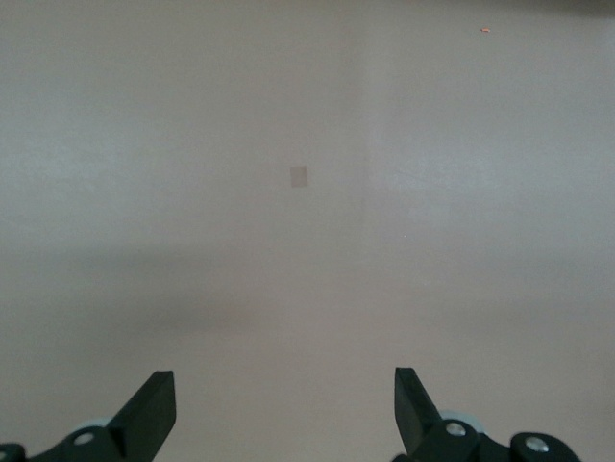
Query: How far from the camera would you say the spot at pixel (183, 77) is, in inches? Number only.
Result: 20.1
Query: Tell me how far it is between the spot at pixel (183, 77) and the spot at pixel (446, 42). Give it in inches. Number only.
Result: 14.6
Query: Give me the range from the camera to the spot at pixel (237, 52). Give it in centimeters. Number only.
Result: 50.9
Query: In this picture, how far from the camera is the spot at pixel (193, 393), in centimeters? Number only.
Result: 55.3
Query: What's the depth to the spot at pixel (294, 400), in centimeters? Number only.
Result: 56.1
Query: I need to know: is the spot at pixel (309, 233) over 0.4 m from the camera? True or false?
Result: true
